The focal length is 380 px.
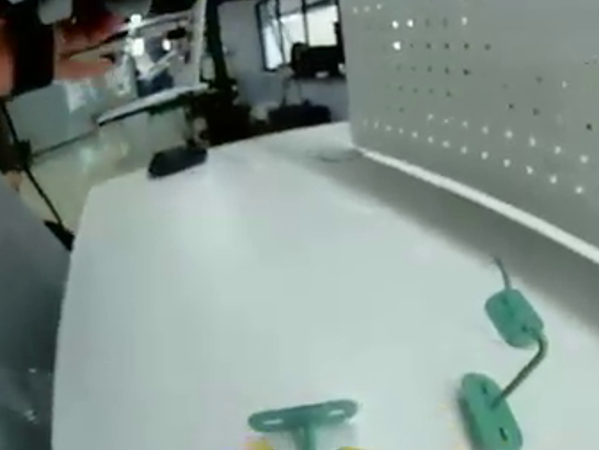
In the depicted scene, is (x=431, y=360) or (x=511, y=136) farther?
(x=511, y=136)

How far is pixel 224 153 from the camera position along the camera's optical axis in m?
0.624

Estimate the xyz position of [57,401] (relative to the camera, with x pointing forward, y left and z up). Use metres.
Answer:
(0.163, 0.138, -0.094)

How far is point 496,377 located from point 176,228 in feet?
1.008

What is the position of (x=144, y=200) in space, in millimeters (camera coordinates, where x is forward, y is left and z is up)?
(460, 199, 36)

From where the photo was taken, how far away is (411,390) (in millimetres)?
156

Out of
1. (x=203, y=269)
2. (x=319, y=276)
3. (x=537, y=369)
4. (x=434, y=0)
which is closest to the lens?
(x=537, y=369)

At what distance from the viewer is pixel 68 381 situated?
177mm

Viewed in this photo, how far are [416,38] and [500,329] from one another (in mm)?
308

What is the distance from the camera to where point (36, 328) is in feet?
0.741

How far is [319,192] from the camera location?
39.9 centimetres

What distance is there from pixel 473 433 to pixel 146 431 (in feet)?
0.485

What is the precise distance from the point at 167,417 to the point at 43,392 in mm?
109

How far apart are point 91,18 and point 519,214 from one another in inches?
14.77

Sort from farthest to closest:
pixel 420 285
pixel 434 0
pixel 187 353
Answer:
pixel 434 0
pixel 420 285
pixel 187 353

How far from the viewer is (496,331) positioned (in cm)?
18.2

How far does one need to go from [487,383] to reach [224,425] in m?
0.121

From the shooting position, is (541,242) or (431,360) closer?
(431,360)

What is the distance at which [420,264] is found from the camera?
0.830ft

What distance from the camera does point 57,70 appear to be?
211 millimetres

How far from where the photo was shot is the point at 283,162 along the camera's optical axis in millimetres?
528

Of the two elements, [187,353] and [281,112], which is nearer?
[187,353]

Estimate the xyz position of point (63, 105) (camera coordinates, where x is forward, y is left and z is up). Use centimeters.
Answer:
(434.1, 326.6, 177.3)
